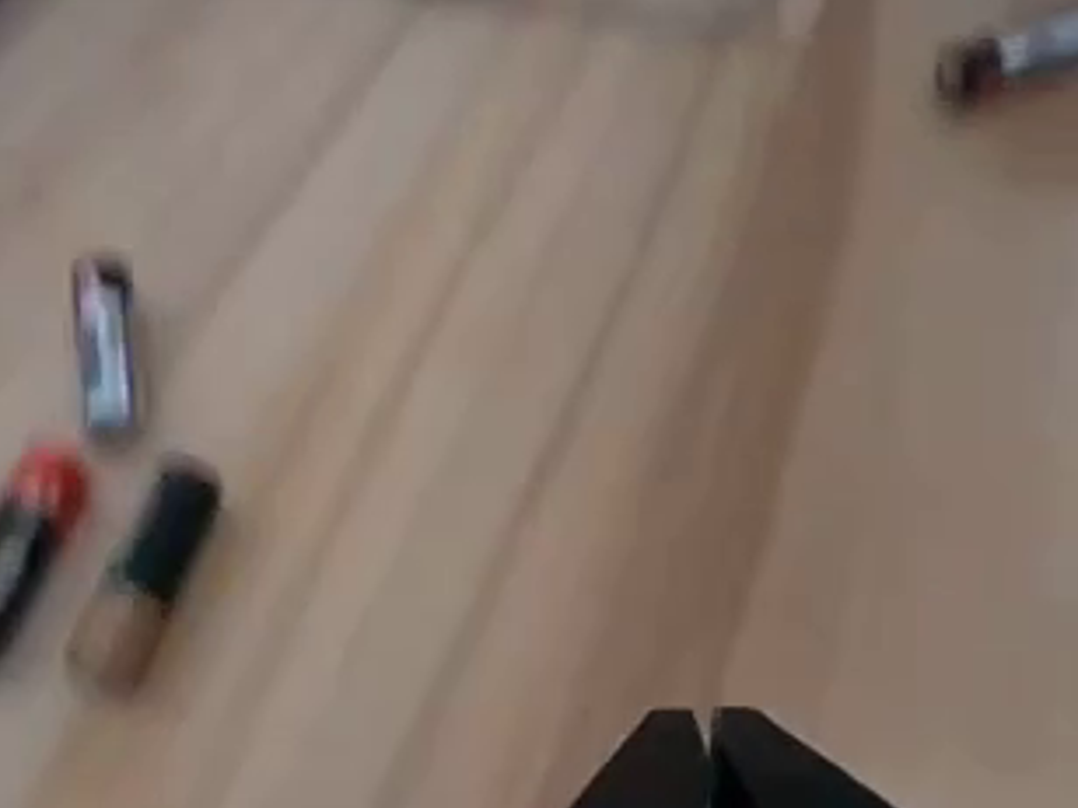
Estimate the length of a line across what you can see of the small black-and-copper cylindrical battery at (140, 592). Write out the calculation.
Actual span ≈ 4.9 cm
Edges: (95, 683), (203, 467)
Apparent span = √((203 − 95)² + (683 − 467)²) = 241 px
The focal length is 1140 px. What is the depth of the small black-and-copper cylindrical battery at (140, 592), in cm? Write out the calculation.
Depth = focal length × actual span ÷ apparent span = 1140 × 4.9 ÷ 241 = 23.2 cm
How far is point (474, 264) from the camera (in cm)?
28.1
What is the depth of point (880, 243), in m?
0.284
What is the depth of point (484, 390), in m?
0.259
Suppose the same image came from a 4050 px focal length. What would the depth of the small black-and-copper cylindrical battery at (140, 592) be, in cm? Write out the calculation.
Depth = focal length × actual span ÷ apparent span = 4050 × 4.9 ÷ 241 = 82.3 cm
